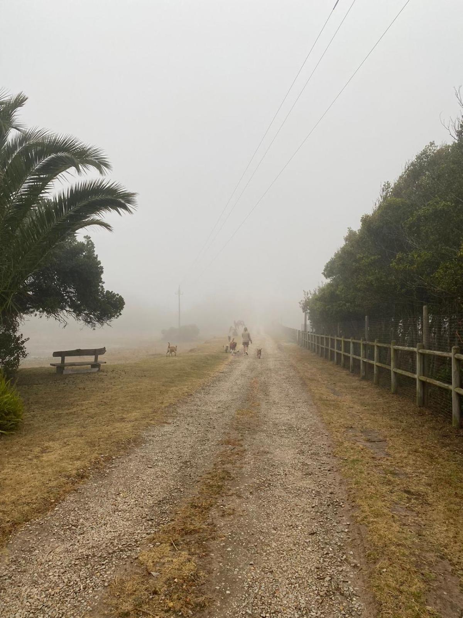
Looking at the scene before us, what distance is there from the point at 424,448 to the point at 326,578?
12.1 feet

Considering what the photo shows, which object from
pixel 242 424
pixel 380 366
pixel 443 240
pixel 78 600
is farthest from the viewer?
pixel 380 366

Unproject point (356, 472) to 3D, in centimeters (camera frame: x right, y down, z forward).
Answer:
(155, 203, 444)

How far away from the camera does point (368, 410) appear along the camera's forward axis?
804 centimetres

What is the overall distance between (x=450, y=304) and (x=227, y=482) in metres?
6.46

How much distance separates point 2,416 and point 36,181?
5814mm

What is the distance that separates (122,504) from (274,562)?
5.58 ft

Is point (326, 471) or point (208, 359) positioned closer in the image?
point (326, 471)

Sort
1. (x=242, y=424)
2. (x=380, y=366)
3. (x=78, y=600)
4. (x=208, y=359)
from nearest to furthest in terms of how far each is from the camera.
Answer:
(x=78, y=600) → (x=242, y=424) → (x=380, y=366) → (x=208, y=359)

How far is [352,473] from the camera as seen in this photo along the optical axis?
440 centimetres

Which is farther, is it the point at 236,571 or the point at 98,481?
the point at 98,481

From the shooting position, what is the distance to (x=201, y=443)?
18.5 feet

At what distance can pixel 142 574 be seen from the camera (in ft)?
8.48

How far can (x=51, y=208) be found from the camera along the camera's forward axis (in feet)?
29.6

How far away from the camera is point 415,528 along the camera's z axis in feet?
10.5

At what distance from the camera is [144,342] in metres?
52.5

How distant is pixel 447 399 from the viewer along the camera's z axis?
685cm

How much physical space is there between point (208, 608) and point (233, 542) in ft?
2.34

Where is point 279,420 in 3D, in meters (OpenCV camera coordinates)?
(0.95, 2.20, 7.07)

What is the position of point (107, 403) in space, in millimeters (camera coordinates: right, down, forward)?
(-2975, 2269, 8578)

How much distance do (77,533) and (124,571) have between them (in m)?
0.75

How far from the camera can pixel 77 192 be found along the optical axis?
9.57 m

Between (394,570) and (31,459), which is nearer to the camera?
(394,570)
